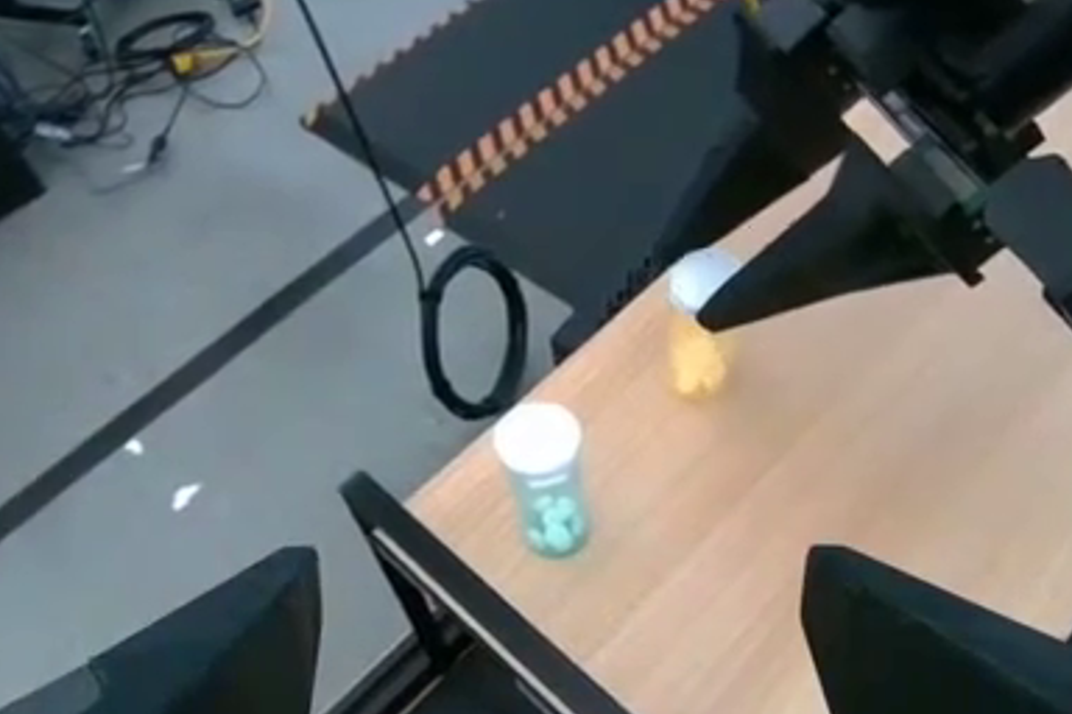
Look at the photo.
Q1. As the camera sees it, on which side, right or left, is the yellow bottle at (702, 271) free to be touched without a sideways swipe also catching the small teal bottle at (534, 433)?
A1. right

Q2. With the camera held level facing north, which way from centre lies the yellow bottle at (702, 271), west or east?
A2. east

